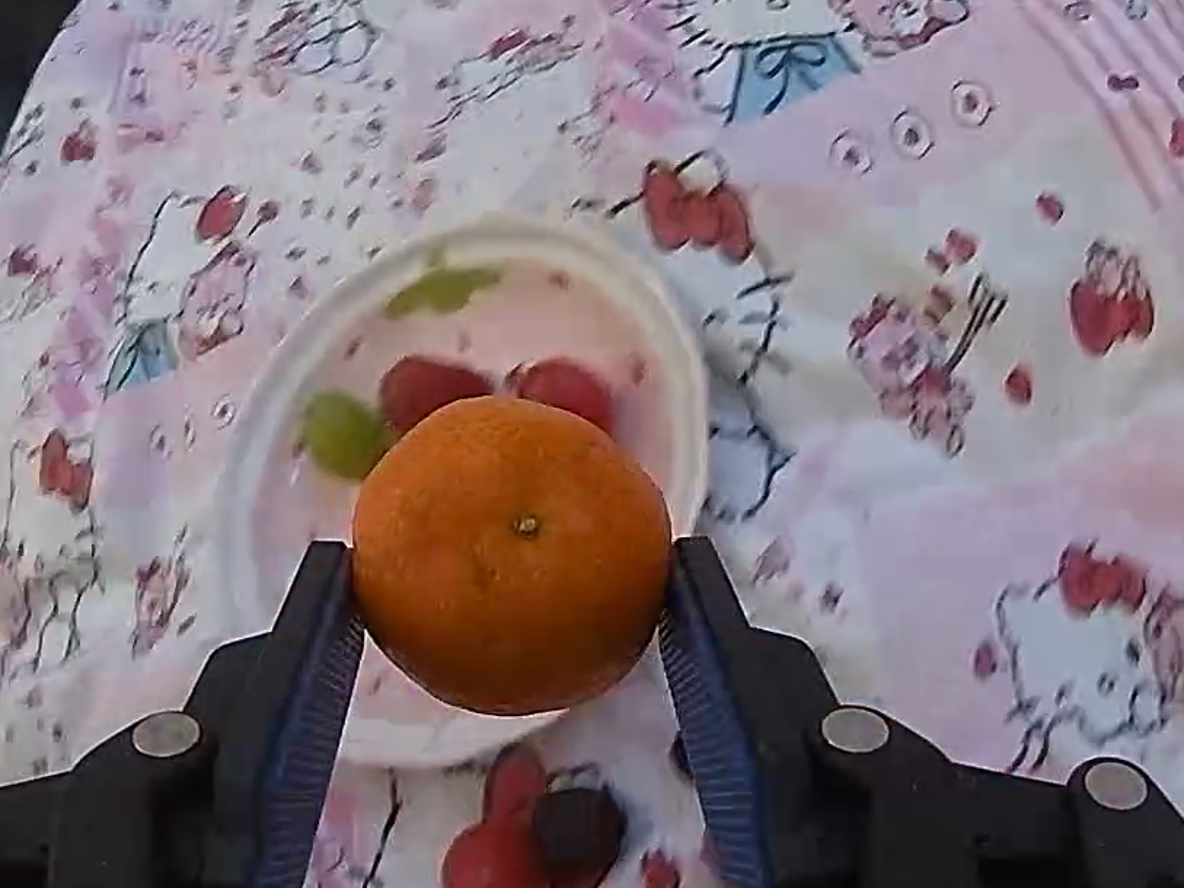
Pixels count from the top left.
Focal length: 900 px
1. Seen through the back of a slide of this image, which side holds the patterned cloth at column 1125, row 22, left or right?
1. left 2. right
1
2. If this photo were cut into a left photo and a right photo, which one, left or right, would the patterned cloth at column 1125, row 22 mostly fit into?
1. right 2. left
1
